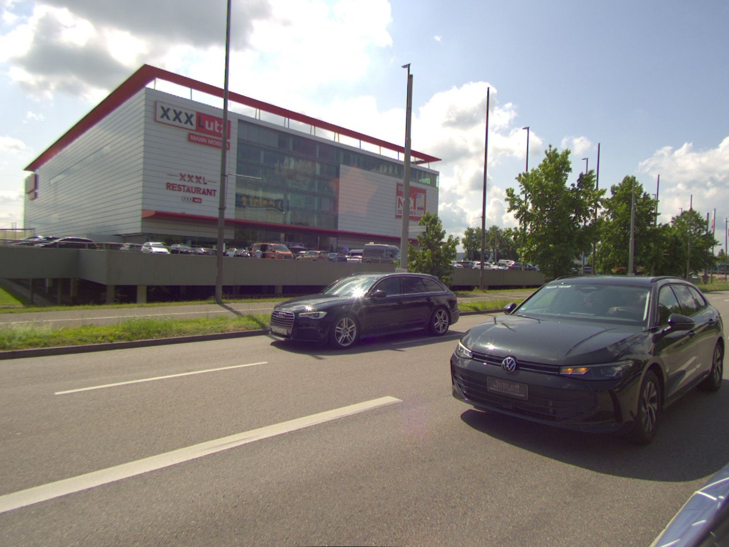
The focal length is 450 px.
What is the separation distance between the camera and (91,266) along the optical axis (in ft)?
60.2

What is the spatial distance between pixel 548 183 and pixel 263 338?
2911 cm

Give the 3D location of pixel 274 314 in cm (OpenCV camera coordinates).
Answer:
(-181, 80, 905)

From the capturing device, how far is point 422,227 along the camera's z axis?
785 inches

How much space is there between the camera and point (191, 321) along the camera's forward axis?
10435mm

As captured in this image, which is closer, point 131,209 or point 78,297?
point 78,297

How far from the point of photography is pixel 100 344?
820 cm

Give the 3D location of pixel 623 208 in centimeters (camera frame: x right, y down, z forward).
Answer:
(2454, -597, 4389)

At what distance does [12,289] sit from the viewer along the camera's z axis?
3541 cm

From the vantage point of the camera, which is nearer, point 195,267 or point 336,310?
point 336,310

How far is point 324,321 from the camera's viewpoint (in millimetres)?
8489

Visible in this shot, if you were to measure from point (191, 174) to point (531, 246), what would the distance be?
5678 cm

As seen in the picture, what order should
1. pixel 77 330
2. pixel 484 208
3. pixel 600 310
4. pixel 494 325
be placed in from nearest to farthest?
pixel 494 325 → pixel 600 310 → pixel 77 330 → pixel 484 208

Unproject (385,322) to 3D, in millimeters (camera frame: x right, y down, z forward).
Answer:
(423, 994, 9457)

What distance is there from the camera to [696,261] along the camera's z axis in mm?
62316

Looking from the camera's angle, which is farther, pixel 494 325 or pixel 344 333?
pixel 344 333

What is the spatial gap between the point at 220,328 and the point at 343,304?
3102mm

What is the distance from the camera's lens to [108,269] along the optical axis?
1700cm

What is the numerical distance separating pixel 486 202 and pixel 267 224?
184ft

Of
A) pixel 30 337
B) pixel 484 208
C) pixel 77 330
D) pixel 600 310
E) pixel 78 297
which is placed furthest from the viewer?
pixel 78 297

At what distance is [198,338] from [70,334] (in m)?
2.35

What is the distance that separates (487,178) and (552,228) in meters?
9.74

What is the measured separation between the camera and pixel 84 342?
324 inches
